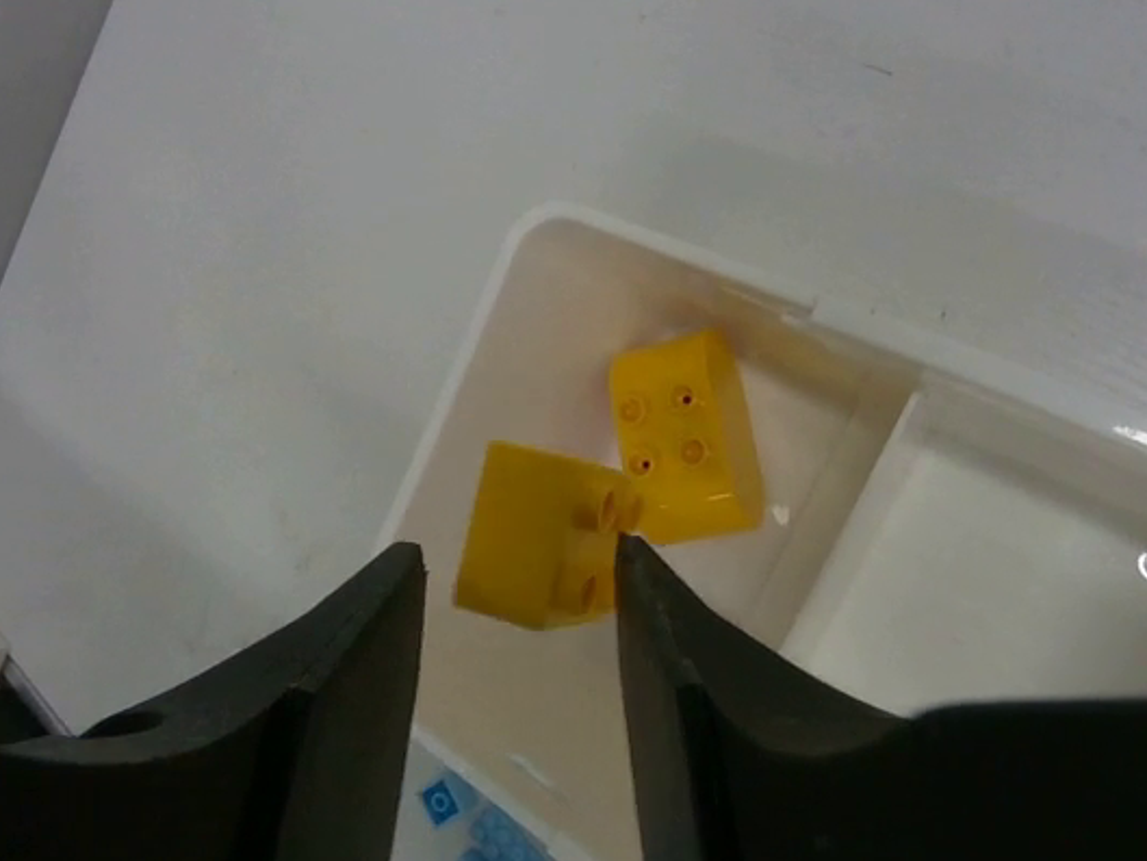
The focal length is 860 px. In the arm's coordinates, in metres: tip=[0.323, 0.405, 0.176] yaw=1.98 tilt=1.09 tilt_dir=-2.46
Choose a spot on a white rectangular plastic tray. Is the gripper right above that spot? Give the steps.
White rectangular plastic tray: at (981, 532)
Where the gripper would land: (518, 557)
Offset right in the image ≈ 0.070 m
Offset up in the image ≈ 0.008 m
Image right, in the arm's axes = (cos(yaw), sin(yaw)) = (cos(1.98), sin(1.98)) = (-0.398, 0.917)
Image up, in the arm's axes = (-sin(yaw), cos(yaw)) = (-0.917, -0.398)
Move = offset right × image right + offset up × image up = 0.070 × (-0.398, 0.917) + 0.008 × (-0.917, -0.398) = (-0.035, 0.061) m
Target = tip + move = (0.323, 0.405) + (-0.035, 0.061) = (0.288, 0.466) m
Distance to move = √((-0.035)² + 0.061²) = 0.070 m
Lined up (within 0.02 m)? 0.070 ≥ 0.02, so no
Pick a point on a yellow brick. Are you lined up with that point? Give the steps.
Yellow brick: at (681, 417)
Where the gripper would land: (518, 557)
Offset right in the image ≈ -0.005 m (measured parallel to the ground, though from here the point appears right of the landing spot)
Offset up in the image ≈ 0.041 m
Image right, in the arm's axes = (cos(yaw), sin(yaw)) = (cos(1.98), sin(1.98)) = (-0.398, 0.917)
Image up, in the arm's axes = (-sin(yaw), cos(yaw)) = (-0.917, -0.398)
Move = offset right × image right + offset up × image up = -0.005 × (-0.398, 0.917) + 0.041 × (-0.917, -0.398) = (-0.036, -0.021) m
Target = tip + move = (0.323, 0.405) + (-0.036, -0.021) = (0.287, 0.384) m
Distance to move = √((-0.036)² + (-0.021)²) = 0.042 m
Lined up (within 0.02 m)? 0.042 ≥ 0.02, so no
